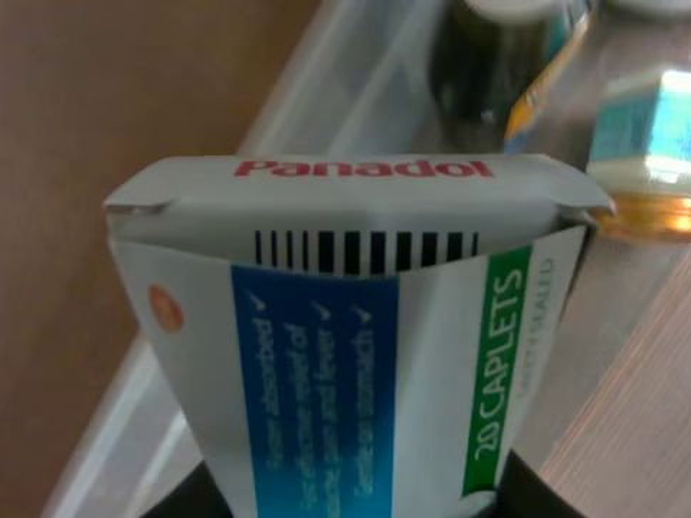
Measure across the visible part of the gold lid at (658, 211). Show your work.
Actual size ≈ 1.5 cm
Endpoints: (657, 241), (659, 195)
Size in pixels = √((659 − 657)² + (241 − 195)²) = 46 px
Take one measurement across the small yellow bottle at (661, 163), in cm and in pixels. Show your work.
Actual size ≈ 5.2 cm
Endpoints: (648, 239), (678, 69)
Size in pixels = √((678 − 648)² + (239 − 69)²) = 173 px
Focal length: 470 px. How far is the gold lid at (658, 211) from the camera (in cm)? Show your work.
Depth = focal length × actual size / size in pixels = 470 × 1.5 / 46 = 15.3 cm
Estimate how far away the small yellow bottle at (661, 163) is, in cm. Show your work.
Depth = focal length × actual size / size in pixels = 470 × 5.2 / 173 = 14.1 cm
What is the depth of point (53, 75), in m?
0.24
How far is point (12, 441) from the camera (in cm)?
23.7
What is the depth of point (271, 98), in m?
0.21
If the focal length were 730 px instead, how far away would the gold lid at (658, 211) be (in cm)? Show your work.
Depth = focal length × actual size / size in pixels = 730 × 1.5 / 46 = 23.8 cm
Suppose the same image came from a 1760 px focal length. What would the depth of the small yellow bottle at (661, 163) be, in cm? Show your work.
Depth = focal length × actual size / size in pixels = 1760 × 5.2 / 173 = 52.9 cm
